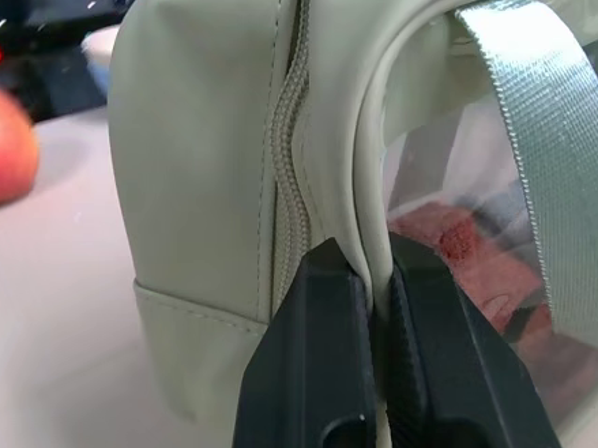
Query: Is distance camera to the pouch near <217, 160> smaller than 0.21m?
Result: Yes
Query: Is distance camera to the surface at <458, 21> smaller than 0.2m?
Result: Yes
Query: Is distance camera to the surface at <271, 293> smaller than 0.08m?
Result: No
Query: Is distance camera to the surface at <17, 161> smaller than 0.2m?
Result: No
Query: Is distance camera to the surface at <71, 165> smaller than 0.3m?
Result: No
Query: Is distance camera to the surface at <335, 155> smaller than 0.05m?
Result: No
